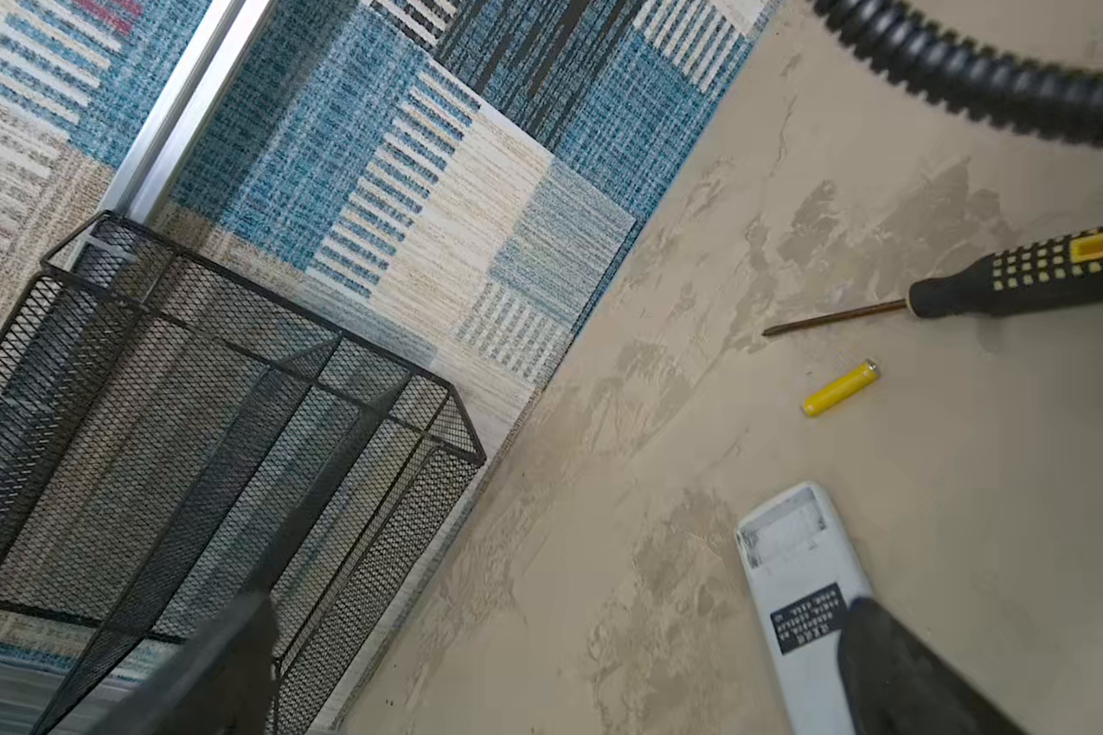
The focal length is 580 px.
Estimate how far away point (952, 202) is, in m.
0.32
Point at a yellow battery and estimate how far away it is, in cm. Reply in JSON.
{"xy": [852, 381], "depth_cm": 31.3}
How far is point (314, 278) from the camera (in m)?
0.53
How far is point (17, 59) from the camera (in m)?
0.42
